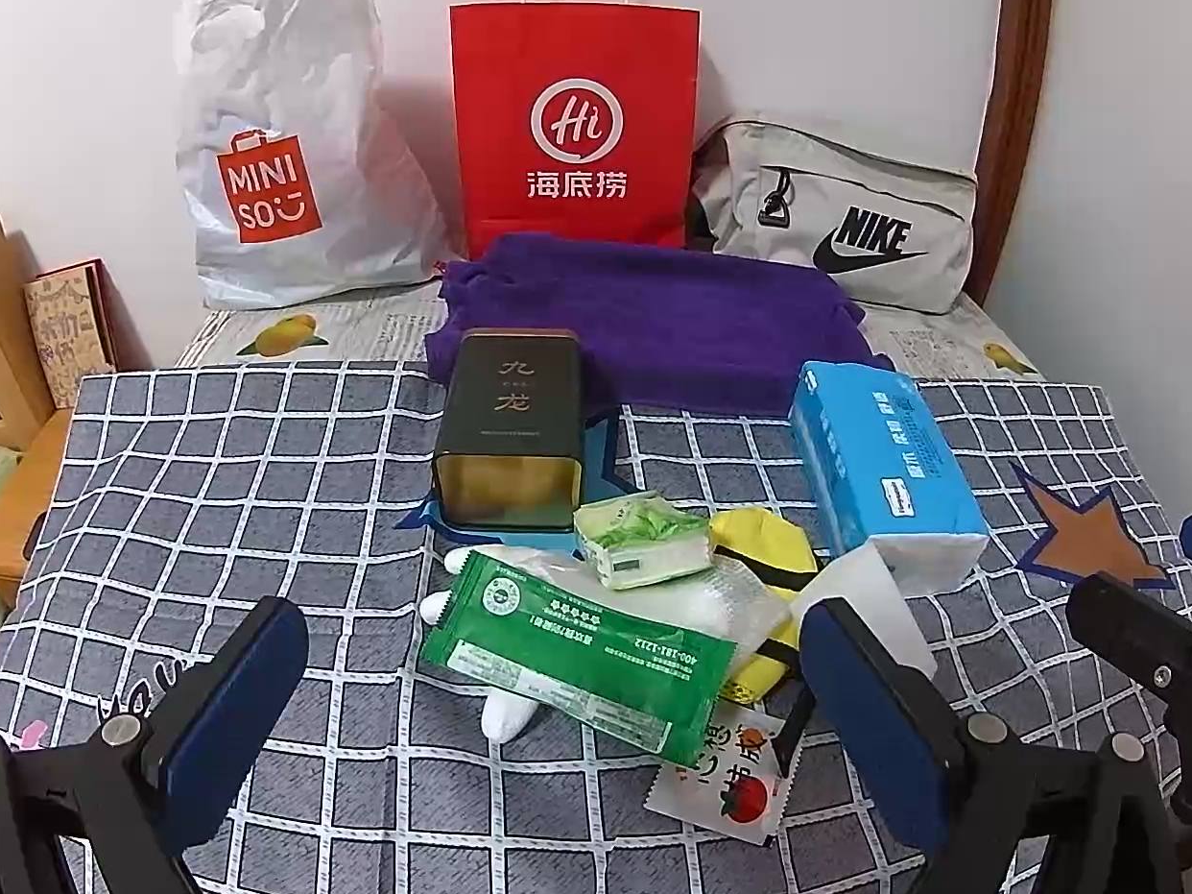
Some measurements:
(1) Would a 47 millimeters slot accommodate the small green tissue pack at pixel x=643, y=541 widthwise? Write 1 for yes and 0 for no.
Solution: 0
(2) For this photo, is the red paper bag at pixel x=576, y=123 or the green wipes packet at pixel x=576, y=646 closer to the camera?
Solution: green wipes packet
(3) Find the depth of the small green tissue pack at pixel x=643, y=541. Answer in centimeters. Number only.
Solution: 25.8
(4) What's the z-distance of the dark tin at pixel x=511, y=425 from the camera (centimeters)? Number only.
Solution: 31.3
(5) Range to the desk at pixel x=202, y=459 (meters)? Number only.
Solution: 0.369
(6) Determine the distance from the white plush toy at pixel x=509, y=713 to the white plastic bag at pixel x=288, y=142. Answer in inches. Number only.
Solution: 17.4
